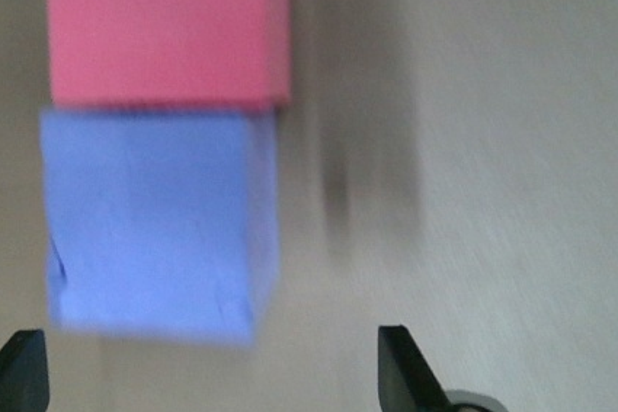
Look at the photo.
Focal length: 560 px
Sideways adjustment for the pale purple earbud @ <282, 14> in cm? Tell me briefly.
There isn't a pale purple earbud in this view.

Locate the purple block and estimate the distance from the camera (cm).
<162, 222>, 14.9 cm

